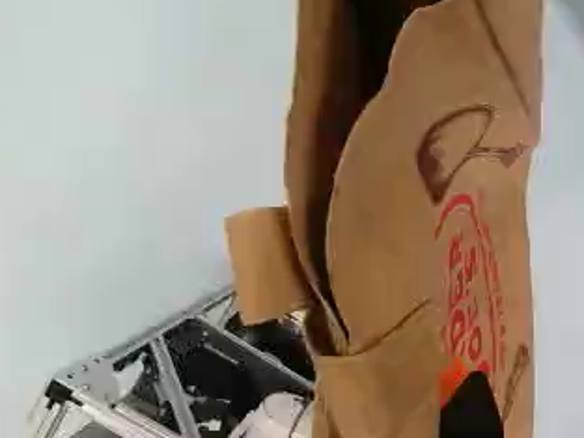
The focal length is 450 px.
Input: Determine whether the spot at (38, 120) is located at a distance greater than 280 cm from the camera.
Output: no
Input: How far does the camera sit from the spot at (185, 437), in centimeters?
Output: 49.3 cm
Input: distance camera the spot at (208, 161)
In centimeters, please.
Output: 104.8 cm
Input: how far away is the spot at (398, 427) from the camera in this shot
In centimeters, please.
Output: 10.2 cm
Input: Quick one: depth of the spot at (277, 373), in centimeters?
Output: 70.7 cm
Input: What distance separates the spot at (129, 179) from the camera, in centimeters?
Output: 110.0 cm
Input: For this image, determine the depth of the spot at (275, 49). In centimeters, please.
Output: 98.6 cm
